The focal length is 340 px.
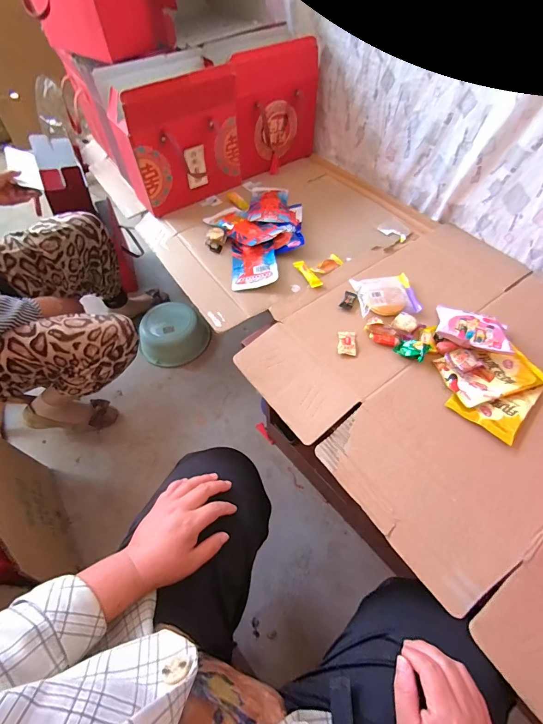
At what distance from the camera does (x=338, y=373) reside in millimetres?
599

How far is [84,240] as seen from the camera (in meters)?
0.863

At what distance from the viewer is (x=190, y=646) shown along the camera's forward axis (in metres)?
0.325

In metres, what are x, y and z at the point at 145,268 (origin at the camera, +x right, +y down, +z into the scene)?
(-0.525, -0.387, 1.427)

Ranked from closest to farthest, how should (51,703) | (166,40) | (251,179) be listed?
1. (51,703)
2. (166,40)
3. (251,179)

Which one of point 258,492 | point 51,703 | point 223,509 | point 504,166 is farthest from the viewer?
point 504,166

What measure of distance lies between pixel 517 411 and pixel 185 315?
94.9 cm

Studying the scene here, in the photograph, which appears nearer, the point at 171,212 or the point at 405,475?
the point at 405,475

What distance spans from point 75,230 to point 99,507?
0.729m

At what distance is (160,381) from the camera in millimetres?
1161

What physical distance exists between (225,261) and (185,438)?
55.4 cm

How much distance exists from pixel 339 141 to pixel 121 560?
1093 mm

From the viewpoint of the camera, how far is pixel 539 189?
0.663 metres

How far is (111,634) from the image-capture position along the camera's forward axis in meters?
0.407

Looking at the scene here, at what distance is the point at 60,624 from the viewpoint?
0.348m

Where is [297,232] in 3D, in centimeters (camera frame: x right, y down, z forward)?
(6.0, -29.5, 78.3)

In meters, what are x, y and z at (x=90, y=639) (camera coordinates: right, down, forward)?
(-0.191, 0.293, 0.362)

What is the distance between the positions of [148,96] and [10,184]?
0.569 metres

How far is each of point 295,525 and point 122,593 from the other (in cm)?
58.8

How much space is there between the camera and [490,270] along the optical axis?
73.8 centimetres

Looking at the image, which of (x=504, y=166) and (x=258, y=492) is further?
(x=504, y=166)

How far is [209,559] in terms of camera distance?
0.459 metres
